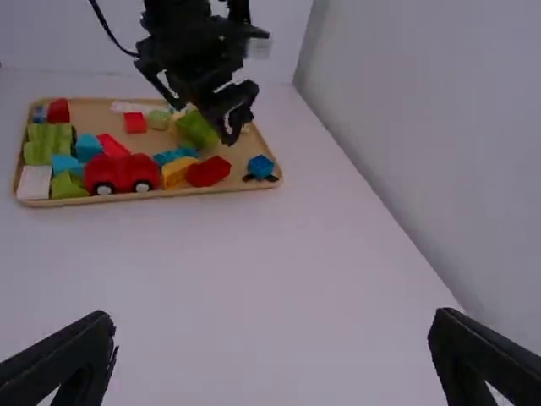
Q: Sideways direction to move the gripper away from the red wheeled car?
A: right
Q: Is the yellow block near [173, 171] at a distance of at most 0.8m from the gripper's fingertips, in a straight line? Answer yes or no.
A: yes
